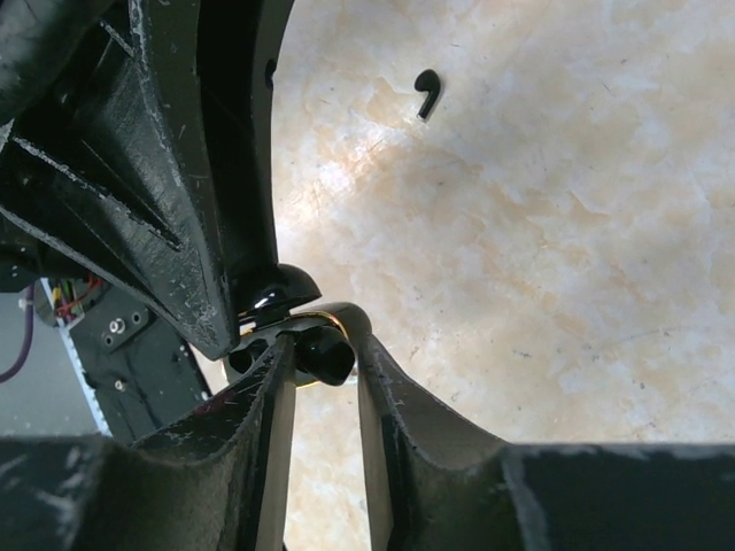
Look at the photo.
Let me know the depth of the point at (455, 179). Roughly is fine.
Around 0.33 m
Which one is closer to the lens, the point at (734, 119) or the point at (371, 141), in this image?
The point at (734, 119)
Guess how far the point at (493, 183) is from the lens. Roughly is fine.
Around 0.32 m
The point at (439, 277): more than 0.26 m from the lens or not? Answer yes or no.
Yes
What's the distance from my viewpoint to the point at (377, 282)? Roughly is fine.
Around 0.35 m
